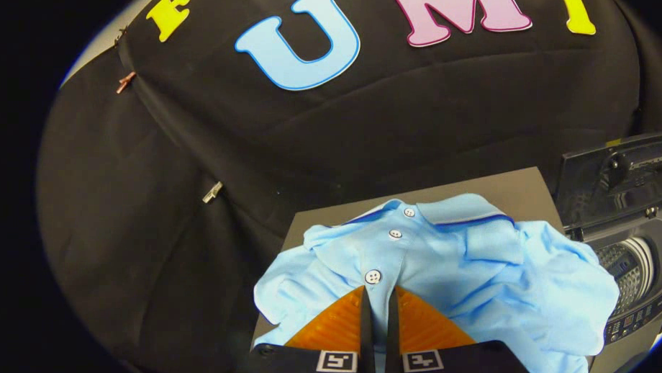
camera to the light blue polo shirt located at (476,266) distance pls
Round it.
approximately 5 in

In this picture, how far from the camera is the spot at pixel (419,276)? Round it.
approximately 5 in

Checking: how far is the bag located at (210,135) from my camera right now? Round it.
not in frame

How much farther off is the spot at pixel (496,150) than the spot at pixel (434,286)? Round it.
approximately 20 in

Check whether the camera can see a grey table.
yes

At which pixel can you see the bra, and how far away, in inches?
not in this picture

